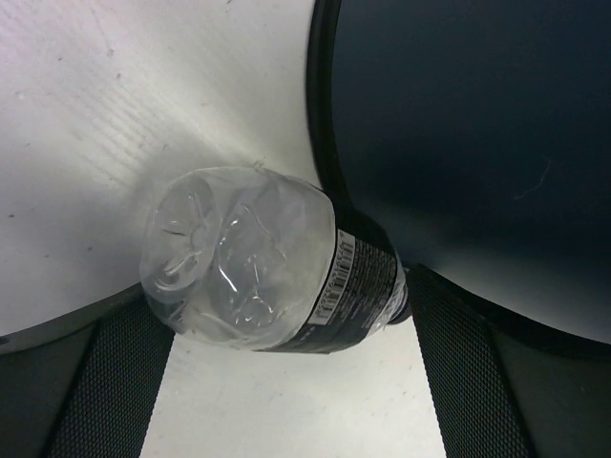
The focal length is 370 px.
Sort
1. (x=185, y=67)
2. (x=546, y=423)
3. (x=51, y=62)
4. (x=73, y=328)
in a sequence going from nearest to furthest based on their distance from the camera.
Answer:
(x=546, y=423), (x=73, y=328), (x=51, y=62), (x=185, y=67)

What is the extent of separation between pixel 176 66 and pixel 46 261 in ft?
0.26

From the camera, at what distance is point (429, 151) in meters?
0.12

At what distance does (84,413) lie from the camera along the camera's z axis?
0.09 metres

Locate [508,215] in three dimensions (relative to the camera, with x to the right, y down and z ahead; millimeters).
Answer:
(58, -5, 110)

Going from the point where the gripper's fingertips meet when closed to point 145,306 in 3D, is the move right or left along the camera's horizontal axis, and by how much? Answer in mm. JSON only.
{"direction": "left", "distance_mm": 45}

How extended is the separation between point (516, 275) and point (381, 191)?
5.6 cm

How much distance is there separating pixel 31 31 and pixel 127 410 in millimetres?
114

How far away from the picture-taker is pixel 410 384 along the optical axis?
9.94 inches

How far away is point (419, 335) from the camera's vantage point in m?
0.14

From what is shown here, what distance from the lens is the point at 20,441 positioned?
0.07 metres

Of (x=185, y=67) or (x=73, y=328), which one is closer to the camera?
(x=73, y=328)

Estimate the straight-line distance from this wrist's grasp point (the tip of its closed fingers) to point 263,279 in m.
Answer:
0.05

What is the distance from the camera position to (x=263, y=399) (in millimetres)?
187

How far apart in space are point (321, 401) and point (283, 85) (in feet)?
0.55

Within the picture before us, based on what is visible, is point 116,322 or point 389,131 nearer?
point 116,322

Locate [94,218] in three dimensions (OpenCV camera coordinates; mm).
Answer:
(-75, -5, 128)

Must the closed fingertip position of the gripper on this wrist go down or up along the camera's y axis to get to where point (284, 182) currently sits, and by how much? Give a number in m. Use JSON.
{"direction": "up", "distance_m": 0.039}

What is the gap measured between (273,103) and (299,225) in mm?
72

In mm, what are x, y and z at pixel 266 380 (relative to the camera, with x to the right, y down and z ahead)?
(-22, 74, 185)

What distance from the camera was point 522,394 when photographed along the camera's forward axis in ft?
0.22

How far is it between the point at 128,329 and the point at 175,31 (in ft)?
0.33

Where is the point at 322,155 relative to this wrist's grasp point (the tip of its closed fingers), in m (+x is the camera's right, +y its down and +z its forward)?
(0.013, -0.059, 0.018)

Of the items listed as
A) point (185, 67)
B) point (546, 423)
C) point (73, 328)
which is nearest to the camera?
point (546, 423)

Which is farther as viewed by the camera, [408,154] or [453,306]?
[408,154]

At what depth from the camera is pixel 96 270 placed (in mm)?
132

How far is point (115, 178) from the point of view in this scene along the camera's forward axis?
128mm
